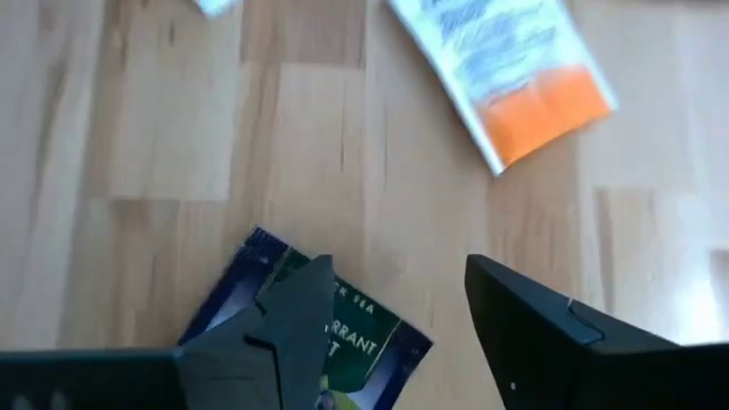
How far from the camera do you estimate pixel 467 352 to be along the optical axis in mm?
120

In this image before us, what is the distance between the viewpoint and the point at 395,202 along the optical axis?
125 mm

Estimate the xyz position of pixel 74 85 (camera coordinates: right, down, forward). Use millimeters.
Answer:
(-93, -38, 115)

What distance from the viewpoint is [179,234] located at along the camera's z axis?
0.369 ft

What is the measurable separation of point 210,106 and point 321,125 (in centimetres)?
3.7

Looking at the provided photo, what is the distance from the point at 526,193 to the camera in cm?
13.3

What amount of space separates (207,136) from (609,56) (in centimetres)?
15.8

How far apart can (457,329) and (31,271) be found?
0.421ft

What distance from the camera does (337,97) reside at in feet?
0.420

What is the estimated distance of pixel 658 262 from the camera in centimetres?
13.7

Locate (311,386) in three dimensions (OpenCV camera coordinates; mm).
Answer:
(-13, 39, 80)

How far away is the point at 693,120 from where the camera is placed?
151 millimetres

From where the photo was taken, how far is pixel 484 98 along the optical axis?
0.431 ft

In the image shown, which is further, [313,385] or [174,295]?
[174,295]

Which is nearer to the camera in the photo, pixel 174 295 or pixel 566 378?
pixel 566 378

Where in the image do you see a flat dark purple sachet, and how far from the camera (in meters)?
(369, 346), 0.115 meters

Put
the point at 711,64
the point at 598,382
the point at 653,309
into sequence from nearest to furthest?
the point at 598,382, the point at 653,309, the point at 711,64
